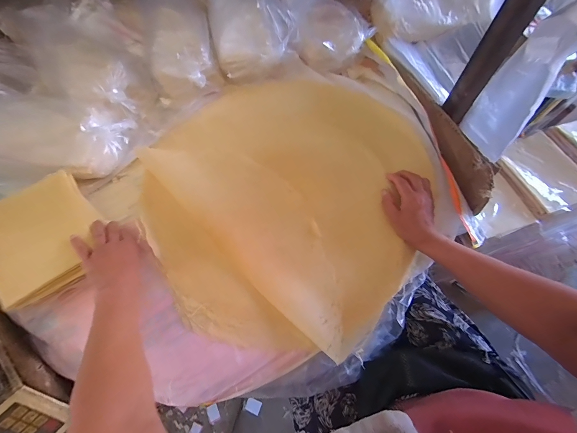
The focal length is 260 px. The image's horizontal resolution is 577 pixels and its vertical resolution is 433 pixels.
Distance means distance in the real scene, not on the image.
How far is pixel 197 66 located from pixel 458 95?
21.16 inches

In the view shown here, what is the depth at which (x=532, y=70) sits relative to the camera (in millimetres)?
393

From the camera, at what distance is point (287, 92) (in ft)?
2.065

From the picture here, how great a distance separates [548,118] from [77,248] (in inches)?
70.45

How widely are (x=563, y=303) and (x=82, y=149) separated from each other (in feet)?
2.524

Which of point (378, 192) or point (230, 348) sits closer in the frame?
point (230, 348)

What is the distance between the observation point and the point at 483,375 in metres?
0.384

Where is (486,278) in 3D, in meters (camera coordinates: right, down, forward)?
(0.274, 0.087, 0.361)

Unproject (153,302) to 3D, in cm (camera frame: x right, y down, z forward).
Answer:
(-21.9, 13.9, 42.2)

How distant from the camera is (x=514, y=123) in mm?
466

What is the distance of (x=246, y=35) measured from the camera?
557 mm

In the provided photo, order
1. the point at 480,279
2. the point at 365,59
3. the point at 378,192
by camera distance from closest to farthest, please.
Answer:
1. the point at 480,279
2. the point at 378,192
3. the point at 365,59

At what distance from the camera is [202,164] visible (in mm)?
532

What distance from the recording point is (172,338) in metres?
0.405

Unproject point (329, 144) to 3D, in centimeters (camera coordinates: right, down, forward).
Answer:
(8.6, -15.1, 55.0)

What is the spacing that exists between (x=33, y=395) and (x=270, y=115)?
63.6cm

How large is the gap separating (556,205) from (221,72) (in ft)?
2.780

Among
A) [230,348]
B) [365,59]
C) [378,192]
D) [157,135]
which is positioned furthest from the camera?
[365,59]

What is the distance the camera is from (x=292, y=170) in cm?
52.8

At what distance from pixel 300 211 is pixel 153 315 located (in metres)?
0.299

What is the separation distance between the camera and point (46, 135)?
50.8 cm

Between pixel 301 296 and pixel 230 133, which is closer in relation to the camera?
pixel 301 296
